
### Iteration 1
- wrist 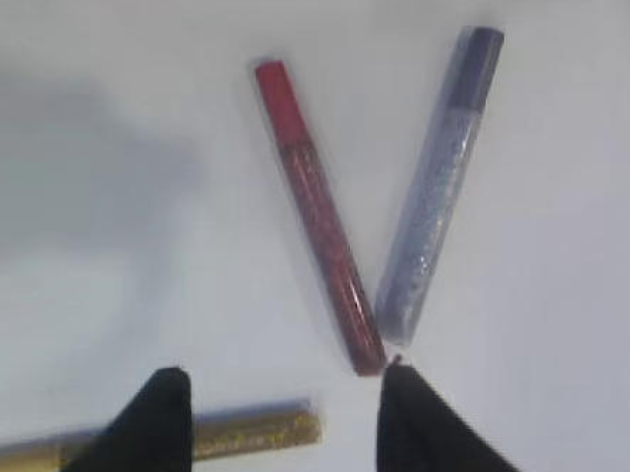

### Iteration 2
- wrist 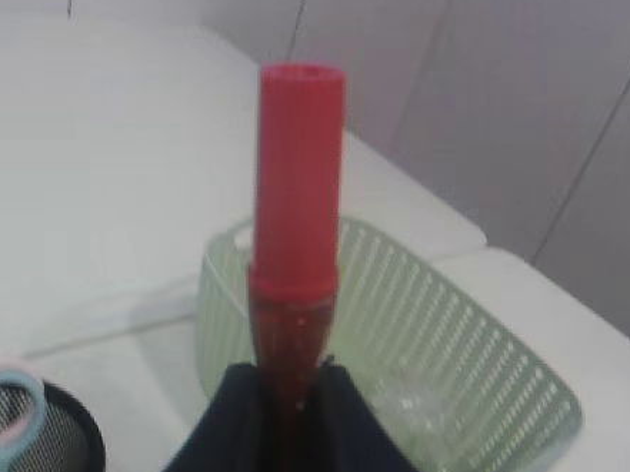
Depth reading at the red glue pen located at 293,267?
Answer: About 100 millimetres.
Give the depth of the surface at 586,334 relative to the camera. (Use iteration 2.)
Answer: Estimated at 648 millimetres.
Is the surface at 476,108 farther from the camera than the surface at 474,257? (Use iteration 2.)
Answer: Yes.
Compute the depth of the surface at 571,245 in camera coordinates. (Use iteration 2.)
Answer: Maybe 1234 millimetres.
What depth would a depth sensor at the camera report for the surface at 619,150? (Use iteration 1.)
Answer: Around 293 millimetres.
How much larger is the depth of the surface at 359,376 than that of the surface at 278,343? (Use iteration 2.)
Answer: by 393 millimetres
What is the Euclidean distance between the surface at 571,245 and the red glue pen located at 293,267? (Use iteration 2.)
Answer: Looks like 1216 millimetres.
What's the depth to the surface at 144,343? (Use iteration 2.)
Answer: Approximately 462 millimetres.
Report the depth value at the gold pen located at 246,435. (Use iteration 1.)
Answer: About 266 millimetres from the camera.
